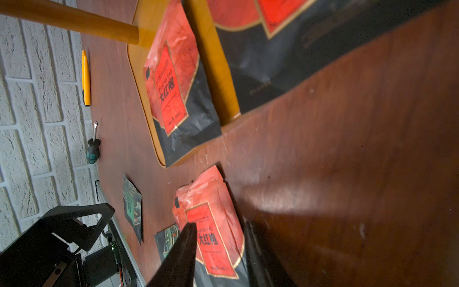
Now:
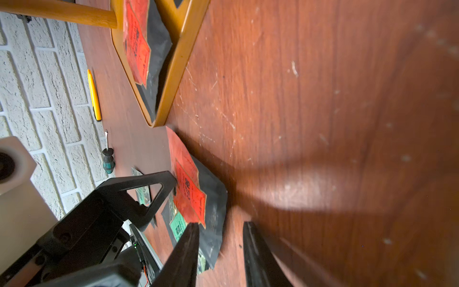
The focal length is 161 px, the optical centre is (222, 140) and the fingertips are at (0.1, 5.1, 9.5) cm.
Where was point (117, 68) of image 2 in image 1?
[124, 73]
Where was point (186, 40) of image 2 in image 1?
[234, 124]
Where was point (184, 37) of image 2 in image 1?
[233, 122]
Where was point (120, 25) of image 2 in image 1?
[142, 44]
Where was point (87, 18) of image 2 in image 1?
[106, 32]
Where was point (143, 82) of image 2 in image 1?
[166, 129]
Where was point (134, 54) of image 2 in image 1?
[160, 96]
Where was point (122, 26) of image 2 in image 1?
[147, 51]
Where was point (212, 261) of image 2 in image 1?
out of view
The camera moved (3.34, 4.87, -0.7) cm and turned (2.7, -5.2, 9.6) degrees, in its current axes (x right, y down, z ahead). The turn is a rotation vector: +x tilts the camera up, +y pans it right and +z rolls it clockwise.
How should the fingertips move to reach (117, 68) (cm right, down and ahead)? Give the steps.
In image 1: (124, 73)
Lens distortion: small
With the camera's turn undone = (124, 73) rotated by (-2.7, 5.2, -9.6) degrees = (136, 100)
Disparity in y = 100 - 68 = 32 px
Pixels from centre = 100 - 140 = -40 px
Depth = (focal length * move down - pixels from centre * move ahead) / disparity = (161 * 4.87 - (-40) * (-0.7)) / 32 = (784.07 - 28) / 32 = 756.07 / 32 = 23.6 cm
Right of the camera ~ -15.3 cm
Down from the camera ~ -9.9 cm
From the fingertips = (right, down, depth) - fingertips = (-15.3, -9.9, 23.6) - (0.1, 5.1, 9.5) = (-15.4, -15.0, 14.1) cm
Is that point where the fingertips would close? no
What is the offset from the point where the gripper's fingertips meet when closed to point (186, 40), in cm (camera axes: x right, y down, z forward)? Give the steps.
In image 1: (234, 124)
Lens distortion: small
With the camera's turn undone = (234, 124) rotated by (-2.7, 5.2, -9.6) degrees = (246, 128)
Disparity in y = 128 - 40 = 88 px
Pixels from centre = 128 - 140 = -12 px
Depth = (focal length * move down - pixels from centre * move ahead) / disparity = (161 * 4.87 - (-12) * (-0.7)) / 88 = (784.07 - 8.4) / 88 = 775.67 / 88 = 8.8 cm
Right of the camera ~ -1.9 cm
Down from the camera ~ -5.1 cm
From the fingertips = (right, down, depth) - fingertips = (-1.9, -5.1, 8.8) - (0.1, 5.1, 9.5) = (-2.0, -10.2, -0.7) cm
Is that point where the fingertips would close? no
